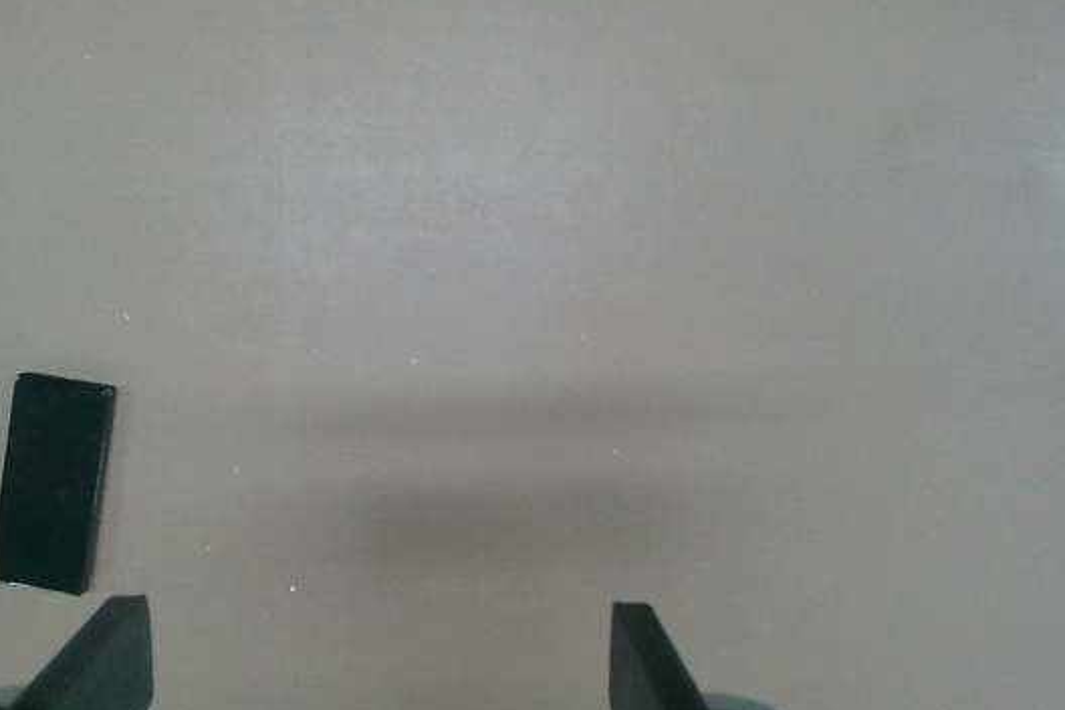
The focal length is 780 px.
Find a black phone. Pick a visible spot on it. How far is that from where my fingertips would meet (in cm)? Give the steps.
Where the fingertips would meet: pixel (389, 620), depth ≈ 16.4 cm
Black phone: pixel (61, 418), depth ≈ 56.1 cm
Forward = object depth − fingertip depth = 56.1 − 16.4 = 39.7 cm
Right of the fingertips ≈ -26.3 cm
Down from the fingertips ≈ 0.0 cm
Distance = √(forward² + right² + down²) = √(39.7² + (-26.3)² + 0.0²) = 47.6 cm
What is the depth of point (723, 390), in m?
0.563
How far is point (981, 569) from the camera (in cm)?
56.9
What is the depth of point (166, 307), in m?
0.565
